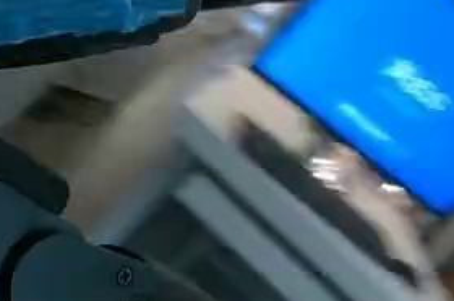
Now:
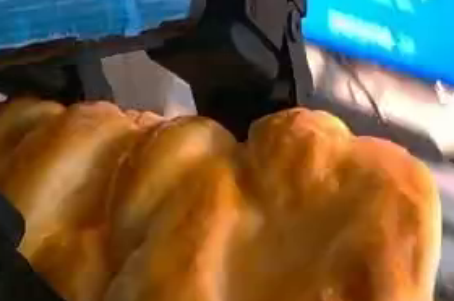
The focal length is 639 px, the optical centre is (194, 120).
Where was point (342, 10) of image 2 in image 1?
[355, 98]
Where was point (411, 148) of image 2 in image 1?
[372, 244]
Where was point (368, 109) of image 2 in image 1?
[343, 193]
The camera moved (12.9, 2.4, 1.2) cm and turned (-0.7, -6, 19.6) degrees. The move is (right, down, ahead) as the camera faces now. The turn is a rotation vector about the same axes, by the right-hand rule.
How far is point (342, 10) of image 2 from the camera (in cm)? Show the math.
Same point in image 1: (355, 98)
Lens distortion: small
With the camera's turn undone = (355, 98) rotated by (0.7, 6, -19.6) degrees = (408, 23)
Parallax in x = 408 - 342 = 66 px
Pixels from centre = 408 - 194 = 214 px
Depth = (focal length * move right - pixels from centre * move ahead) / parallax = (639 * 12.9 - 214 * 1.2) / 66 = (8243.1 - 256.8) / 66 = 7986.3 / 66 = 121.0 cm
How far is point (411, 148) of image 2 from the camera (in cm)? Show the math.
Same point in image 1: (372, 244)
Lens distortion: small
With the camera's turn undone = (372, 244) rotated by (0.7, 6, -19.6) degrees = (477, 160)
Parallax in x = 477 - 411 = 66 px
Pixels from centre = 477 - 194 = 283 px
Depth = (focal length * move right - pixels from centre * move ahead) / parallax = (639 * 12.9 - 283 * 1.2) / 66 = (8243.1 - 339.6) / 66 = 7903.5 / 66 = 119.8 cm
